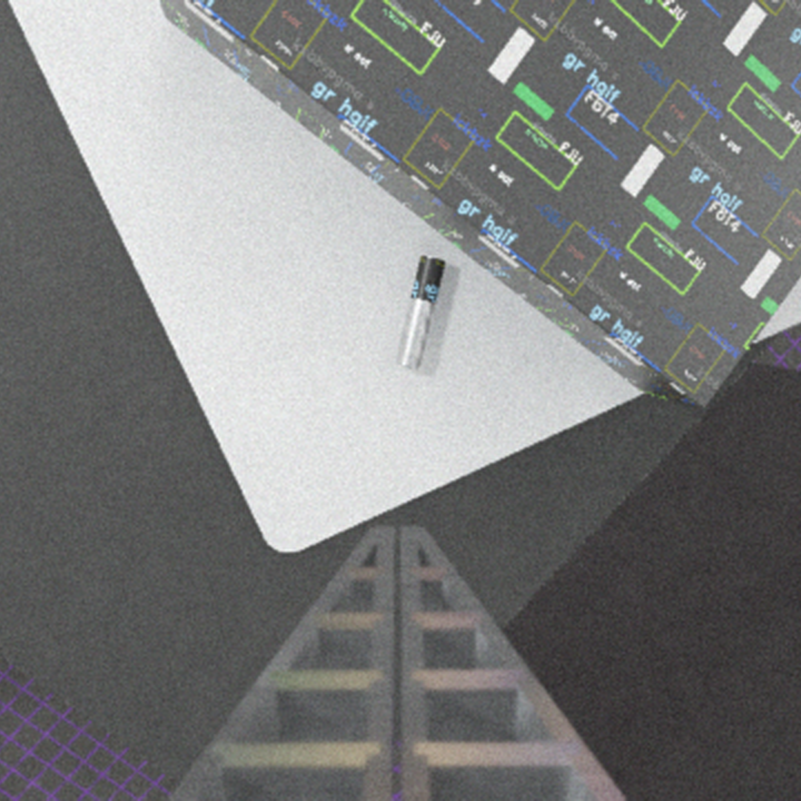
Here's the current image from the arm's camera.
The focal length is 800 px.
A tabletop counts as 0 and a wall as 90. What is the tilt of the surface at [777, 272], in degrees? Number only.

0

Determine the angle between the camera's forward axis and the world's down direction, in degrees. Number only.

13

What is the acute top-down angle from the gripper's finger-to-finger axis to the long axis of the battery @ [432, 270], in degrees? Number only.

77

